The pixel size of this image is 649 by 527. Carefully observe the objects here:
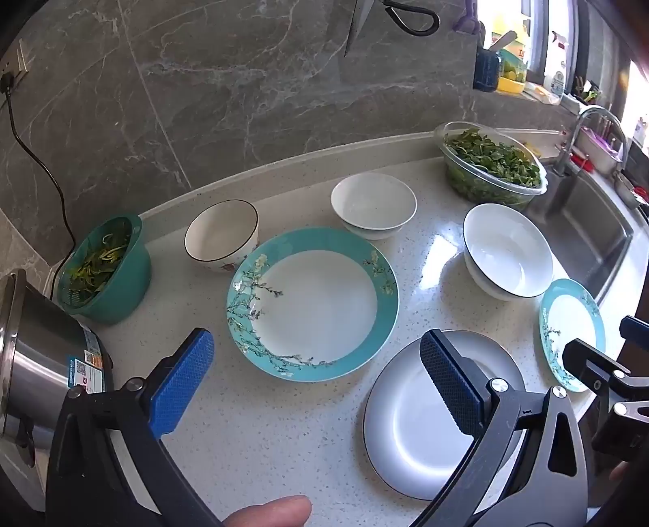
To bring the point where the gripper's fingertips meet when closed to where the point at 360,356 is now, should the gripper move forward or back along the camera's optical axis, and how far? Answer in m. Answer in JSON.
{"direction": "forward", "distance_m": 0.125}

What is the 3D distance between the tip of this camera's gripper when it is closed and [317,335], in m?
0.171

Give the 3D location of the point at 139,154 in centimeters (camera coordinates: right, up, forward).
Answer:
(-27.1, 16.8, 27.3)

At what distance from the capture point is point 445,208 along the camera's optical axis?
39.7cm

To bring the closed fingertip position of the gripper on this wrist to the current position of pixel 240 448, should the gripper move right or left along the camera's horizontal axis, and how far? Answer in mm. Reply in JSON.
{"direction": "left", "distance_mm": 91}

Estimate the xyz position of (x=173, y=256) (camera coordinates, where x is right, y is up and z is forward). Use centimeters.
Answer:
(-24.8, 1.8, 37.1)

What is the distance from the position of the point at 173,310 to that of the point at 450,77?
64.9 cm

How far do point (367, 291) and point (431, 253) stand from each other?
4.83 inches

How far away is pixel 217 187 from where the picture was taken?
0.375m

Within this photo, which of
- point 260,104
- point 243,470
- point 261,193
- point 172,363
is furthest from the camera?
point 261,193

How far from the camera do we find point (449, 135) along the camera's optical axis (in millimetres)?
417

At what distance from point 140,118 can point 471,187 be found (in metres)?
0.533

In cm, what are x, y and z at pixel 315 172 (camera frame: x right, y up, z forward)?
(-0.8, 16.8, 42.4)

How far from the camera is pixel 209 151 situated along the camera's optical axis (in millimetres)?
325

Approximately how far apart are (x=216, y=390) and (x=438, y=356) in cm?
26.9

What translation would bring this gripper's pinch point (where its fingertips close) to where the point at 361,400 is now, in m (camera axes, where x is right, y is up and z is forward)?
(0.046, -0.115, 0.118)

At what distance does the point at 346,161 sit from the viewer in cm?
42.5

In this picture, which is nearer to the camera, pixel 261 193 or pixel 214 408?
pixel 214 408

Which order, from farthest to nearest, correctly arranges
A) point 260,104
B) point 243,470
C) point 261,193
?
point 261,193
point 260,104
point 243,470

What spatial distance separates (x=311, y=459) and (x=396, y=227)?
0.296 metres

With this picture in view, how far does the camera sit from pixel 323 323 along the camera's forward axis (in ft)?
0.992

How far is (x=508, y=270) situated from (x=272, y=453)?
402 mm

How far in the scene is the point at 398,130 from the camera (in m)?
0.416

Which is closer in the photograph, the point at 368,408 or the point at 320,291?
the point at 368,408

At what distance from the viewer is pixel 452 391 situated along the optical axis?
73 millimetres

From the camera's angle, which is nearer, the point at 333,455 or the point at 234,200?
the point at 333,455

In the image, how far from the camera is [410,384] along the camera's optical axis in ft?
0.779
